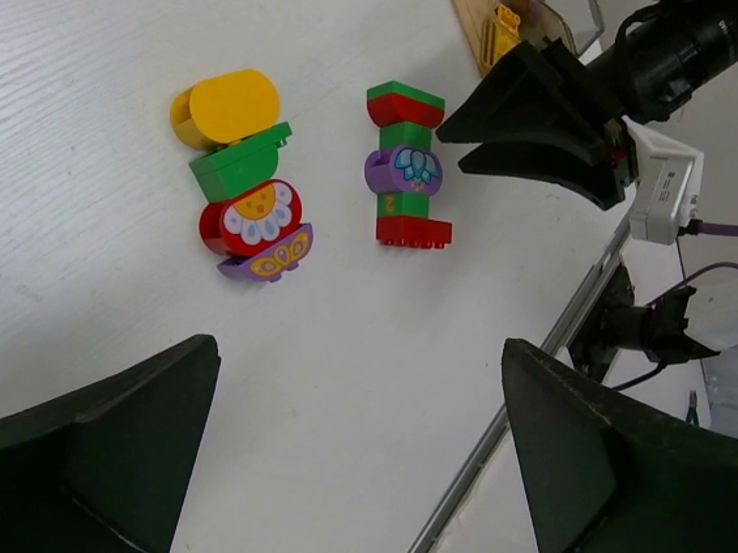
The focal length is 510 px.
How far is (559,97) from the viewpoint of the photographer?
0.321 meters

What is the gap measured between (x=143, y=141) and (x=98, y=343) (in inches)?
4.90

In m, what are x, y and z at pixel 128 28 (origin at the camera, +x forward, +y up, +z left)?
(0.310, 0.148, 0.144)

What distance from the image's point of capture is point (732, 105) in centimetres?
74.2

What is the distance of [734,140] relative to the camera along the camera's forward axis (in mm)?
767

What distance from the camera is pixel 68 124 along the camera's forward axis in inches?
11.43

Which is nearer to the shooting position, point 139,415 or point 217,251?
point 139,415

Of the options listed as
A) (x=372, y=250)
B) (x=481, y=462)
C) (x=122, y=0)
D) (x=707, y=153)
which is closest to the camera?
(x=122, y=0)

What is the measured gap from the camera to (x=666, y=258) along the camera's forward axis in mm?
899

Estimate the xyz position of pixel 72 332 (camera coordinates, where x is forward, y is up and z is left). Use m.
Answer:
(0.294, -0.032, 0.170)

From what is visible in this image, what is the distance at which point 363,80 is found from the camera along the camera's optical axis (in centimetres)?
43.1

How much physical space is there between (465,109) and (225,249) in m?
0.194

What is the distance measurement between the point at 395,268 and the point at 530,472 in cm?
34.6

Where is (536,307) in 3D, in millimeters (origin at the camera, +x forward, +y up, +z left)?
(621, -38, -204)

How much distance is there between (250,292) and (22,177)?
150 millimetres

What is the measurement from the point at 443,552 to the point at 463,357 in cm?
20.0

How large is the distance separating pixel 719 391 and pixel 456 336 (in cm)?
90.6

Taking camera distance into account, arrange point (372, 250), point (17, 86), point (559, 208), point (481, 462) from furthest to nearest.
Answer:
point (559, 208), point (481, 462), point (372, 250), point (17, 86)

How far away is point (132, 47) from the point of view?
1.023 ft

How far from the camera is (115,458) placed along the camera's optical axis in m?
0.094

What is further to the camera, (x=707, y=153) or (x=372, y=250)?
(x=707, y=153)

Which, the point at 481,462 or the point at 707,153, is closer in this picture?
the point at 481,462

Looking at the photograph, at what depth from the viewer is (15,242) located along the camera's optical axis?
27.5cm
